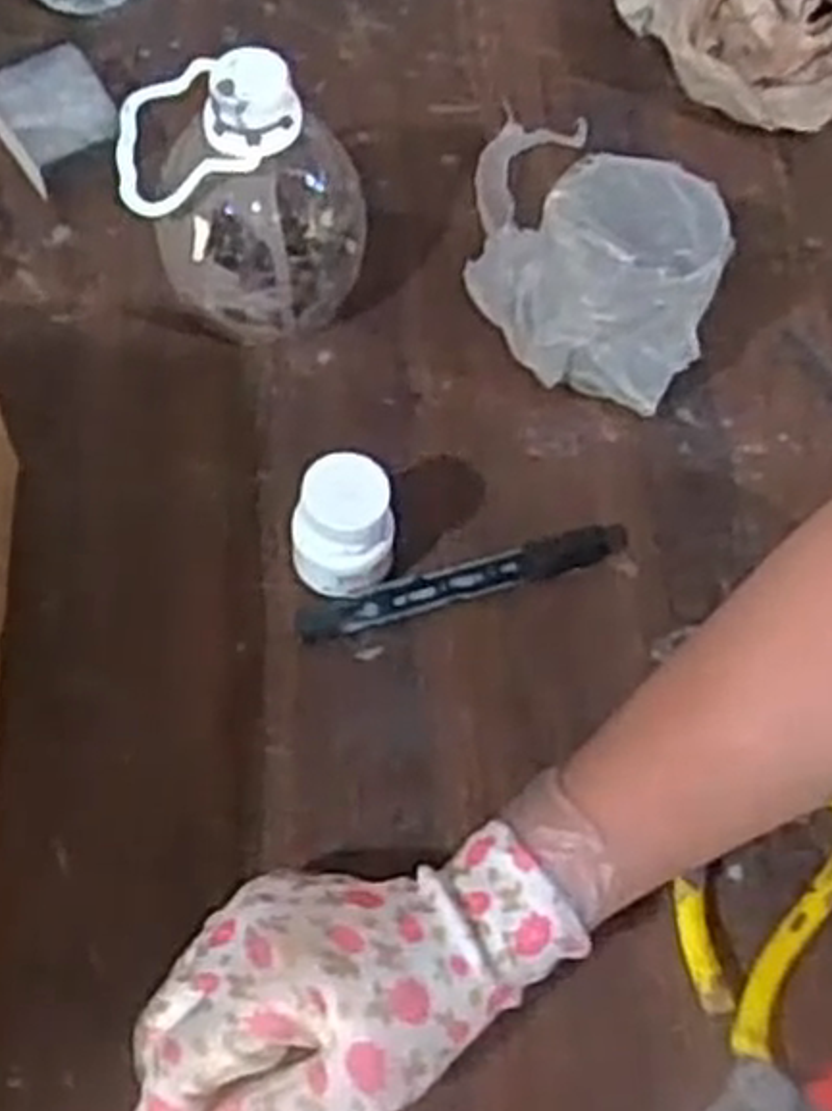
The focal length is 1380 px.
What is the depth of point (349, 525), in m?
0.525
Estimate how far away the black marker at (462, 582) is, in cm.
55.1
